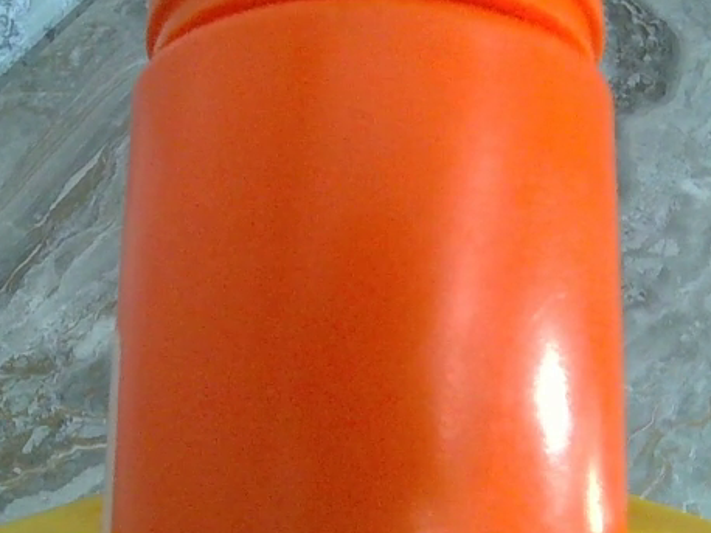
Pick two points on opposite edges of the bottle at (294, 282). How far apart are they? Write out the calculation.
Physical span ~ 5.0 cm
Edge pixels: (120, 282), (617, 282)
Span in the image = 617 - 120 = 497 px
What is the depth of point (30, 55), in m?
0.453
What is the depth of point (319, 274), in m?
0.051
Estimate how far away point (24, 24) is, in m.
0.447
